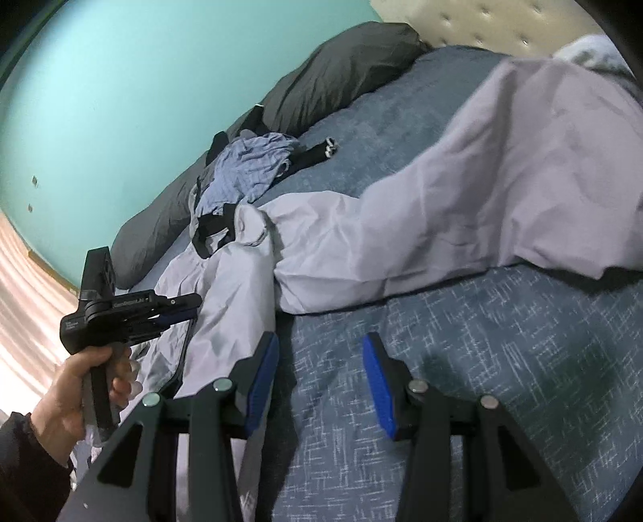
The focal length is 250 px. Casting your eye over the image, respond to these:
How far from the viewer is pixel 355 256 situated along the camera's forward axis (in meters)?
0.182

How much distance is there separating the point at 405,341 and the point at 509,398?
90 mm

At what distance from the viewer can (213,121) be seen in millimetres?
892

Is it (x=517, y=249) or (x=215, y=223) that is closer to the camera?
(x=517, y=249)

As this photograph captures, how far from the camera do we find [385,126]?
42.2cm

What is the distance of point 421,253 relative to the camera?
161 millimetres

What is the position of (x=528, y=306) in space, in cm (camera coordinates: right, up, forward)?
(13.7, -2.0, 12.0)

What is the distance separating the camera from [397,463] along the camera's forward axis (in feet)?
0.384

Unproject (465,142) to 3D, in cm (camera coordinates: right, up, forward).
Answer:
(9.1, 8.4, 11.9)

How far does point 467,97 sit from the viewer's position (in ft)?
1.019

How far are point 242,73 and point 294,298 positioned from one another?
1.092m

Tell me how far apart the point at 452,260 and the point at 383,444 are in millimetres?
134

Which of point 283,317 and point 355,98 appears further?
point 355,98

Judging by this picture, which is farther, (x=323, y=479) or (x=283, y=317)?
(x=283, y=317)

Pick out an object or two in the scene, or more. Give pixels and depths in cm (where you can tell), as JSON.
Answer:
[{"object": "teal wall", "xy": [140, 80]}, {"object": "bedsheet", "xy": [482, 382], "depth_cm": 11.7}]

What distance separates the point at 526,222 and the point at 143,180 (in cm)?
146.2

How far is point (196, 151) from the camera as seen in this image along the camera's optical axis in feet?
3.179

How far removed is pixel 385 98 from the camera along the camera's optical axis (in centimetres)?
53.7
